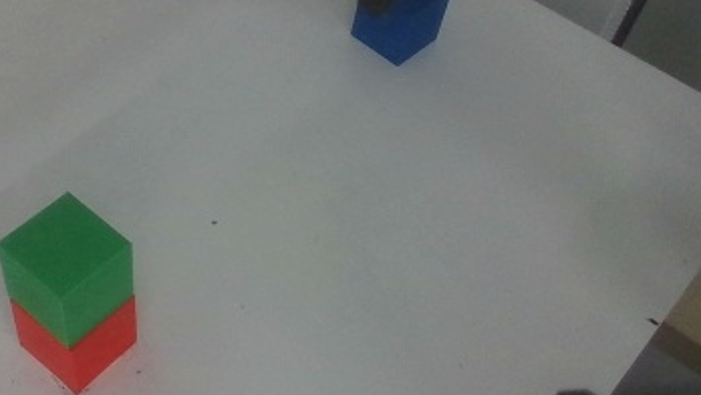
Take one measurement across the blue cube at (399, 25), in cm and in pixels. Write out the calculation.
True size ≈ 7.1 cm
Opposite edges: (364, 43), (448, 0)
Apparent size = √((448 - 364)² + (43 - 0)²) = 94 px
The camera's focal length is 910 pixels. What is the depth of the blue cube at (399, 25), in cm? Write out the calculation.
Depth = focal length × true size / apparent size = 910 × 7.1 / 94 = 68.7 cm
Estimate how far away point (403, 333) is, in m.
0.57
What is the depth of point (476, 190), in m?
0.64
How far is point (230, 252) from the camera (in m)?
0.60
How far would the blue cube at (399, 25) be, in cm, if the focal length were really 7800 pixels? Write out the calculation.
Depth = focal length × true size / apparent size = 7800 × 7.1 / 94 = 589.1 cm
